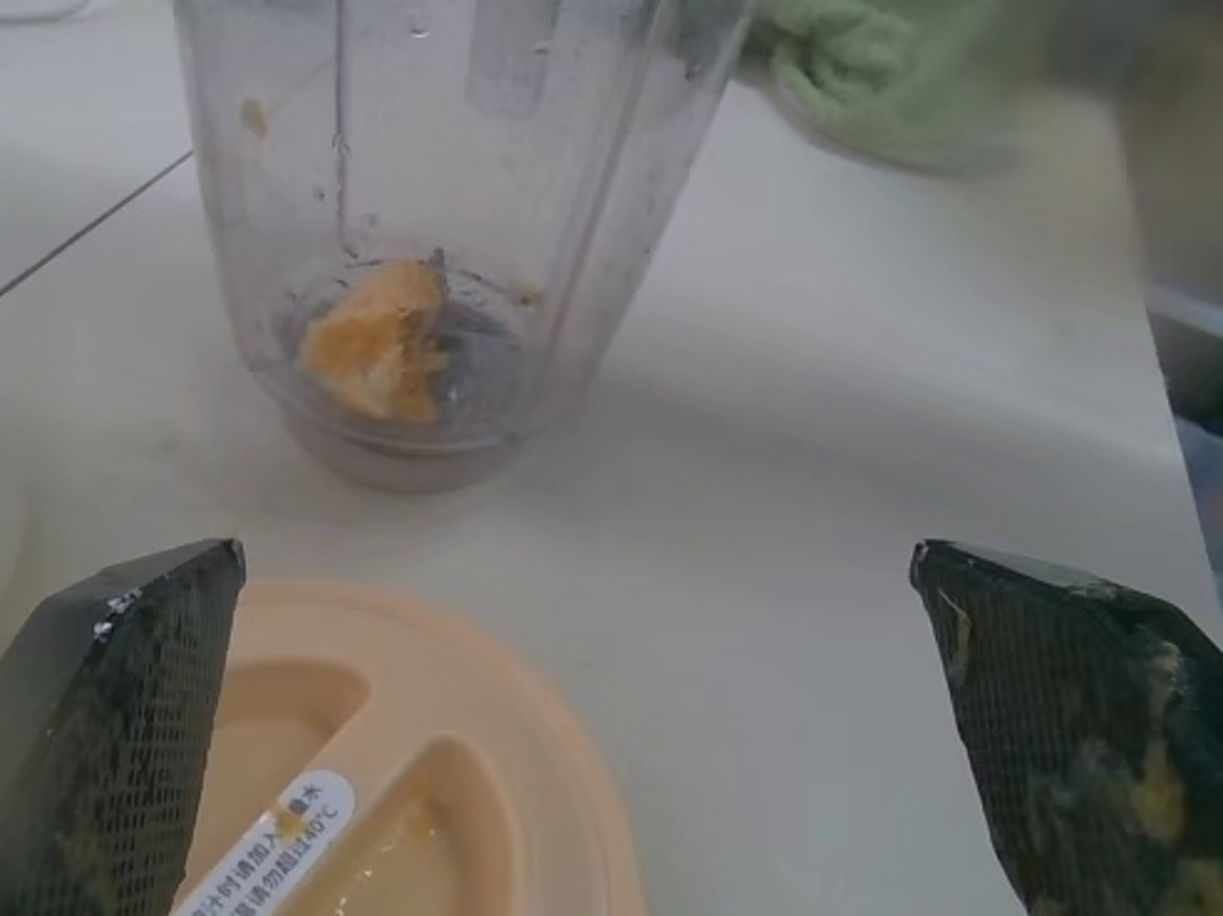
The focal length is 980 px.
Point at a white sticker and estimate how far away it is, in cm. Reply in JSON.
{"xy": [289, 837], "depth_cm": 15.8}
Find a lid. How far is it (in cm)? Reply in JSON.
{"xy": [410, 907], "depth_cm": 16.7}
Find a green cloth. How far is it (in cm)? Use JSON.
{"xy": [874, 38], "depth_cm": 45.9}
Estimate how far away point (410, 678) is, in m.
0.190
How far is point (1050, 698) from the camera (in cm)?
7.6
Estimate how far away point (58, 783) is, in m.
0.060
